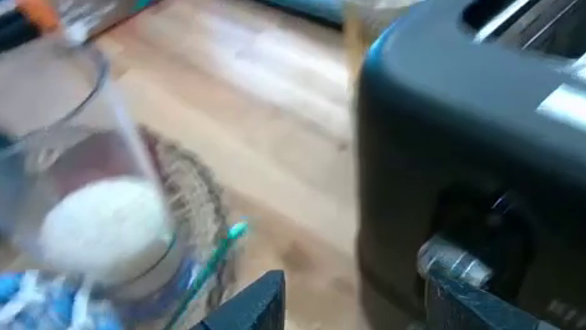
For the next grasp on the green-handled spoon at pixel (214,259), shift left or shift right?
Should be left.
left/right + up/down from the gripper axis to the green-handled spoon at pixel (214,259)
It's 87 mm to the left and 68 mm down.
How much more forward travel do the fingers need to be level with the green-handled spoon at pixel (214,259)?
Approximately 161 mm.
